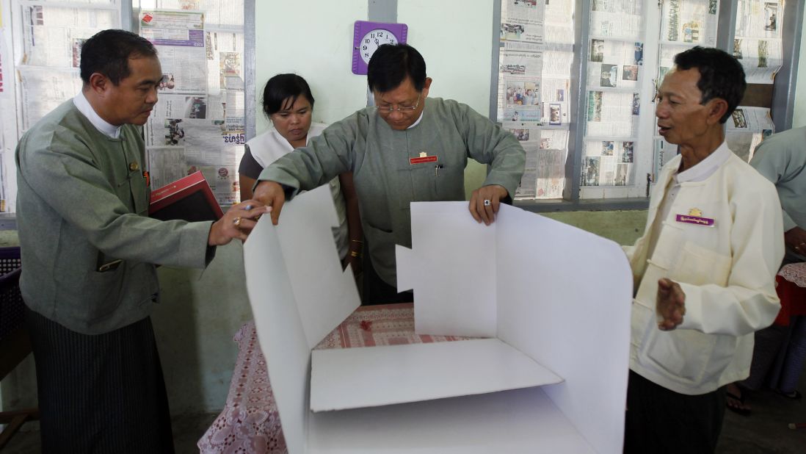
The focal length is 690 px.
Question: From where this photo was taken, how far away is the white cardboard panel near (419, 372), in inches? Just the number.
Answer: 58

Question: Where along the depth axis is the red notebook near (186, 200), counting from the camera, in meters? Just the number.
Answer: 1.88

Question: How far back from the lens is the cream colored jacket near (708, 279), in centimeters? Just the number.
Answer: 146

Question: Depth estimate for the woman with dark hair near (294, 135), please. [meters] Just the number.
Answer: 2.41

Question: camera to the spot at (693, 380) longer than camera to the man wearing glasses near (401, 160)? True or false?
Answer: false

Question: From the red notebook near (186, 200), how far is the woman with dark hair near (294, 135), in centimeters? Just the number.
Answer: 62

